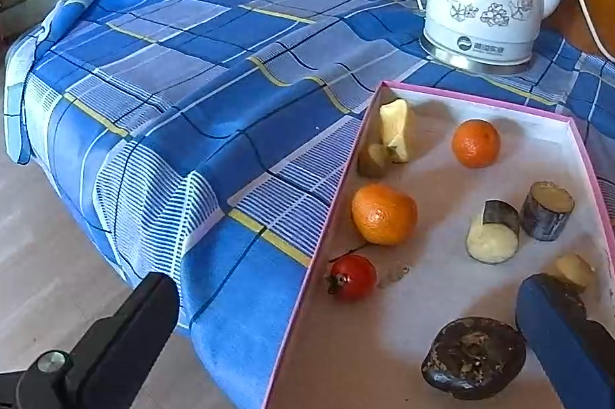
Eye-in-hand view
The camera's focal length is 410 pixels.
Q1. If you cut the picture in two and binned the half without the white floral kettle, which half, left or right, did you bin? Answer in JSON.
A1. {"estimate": "left"}

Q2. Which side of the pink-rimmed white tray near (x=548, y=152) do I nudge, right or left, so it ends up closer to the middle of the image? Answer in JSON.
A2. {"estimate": "right"}

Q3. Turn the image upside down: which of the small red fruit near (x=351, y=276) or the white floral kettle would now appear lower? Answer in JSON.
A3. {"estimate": "the white floral kettle"}

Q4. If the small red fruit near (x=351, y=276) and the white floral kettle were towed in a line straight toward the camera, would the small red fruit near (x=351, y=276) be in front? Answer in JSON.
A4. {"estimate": "yes"}

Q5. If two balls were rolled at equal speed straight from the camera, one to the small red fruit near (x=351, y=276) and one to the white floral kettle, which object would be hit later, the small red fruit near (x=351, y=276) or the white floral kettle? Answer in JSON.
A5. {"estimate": "the white floral kettle"}

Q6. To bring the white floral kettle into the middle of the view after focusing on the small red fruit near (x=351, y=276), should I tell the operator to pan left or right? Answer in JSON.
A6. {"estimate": "right"}

